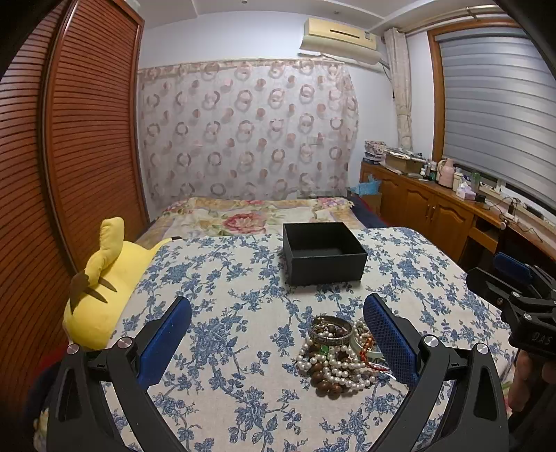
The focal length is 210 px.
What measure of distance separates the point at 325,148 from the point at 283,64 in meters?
1.027

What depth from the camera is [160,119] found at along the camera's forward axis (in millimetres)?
1689

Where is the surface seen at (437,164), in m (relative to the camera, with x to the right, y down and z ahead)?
(1.469, -0.661, 1.484)

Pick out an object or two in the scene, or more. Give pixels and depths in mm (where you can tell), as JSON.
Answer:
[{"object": "metal bangle", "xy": [330, 330]}, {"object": "wooden wardrobe", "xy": [70, 156]}, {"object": "yellow plush toy", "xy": [104, 285], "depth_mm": 431}, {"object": "bed", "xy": [257, 217], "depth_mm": 1311}]

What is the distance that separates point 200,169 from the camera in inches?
79.40

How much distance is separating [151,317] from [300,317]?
225 mm

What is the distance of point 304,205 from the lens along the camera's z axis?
149.6cm

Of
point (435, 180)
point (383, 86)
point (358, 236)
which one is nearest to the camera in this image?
point (358, 236)

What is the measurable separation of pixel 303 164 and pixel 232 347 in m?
2.155

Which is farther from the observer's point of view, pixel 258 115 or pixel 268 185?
pixel 268 185

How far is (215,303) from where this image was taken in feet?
1.013

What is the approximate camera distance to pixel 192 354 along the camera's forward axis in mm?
223

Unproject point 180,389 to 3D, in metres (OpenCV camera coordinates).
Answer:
(-0.109, 0.171, 0.177)

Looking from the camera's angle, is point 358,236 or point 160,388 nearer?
point 160,388

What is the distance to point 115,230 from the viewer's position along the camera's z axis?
0.491 metres

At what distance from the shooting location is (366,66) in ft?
5.621

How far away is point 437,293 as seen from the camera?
307 mm

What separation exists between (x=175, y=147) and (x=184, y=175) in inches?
12.15
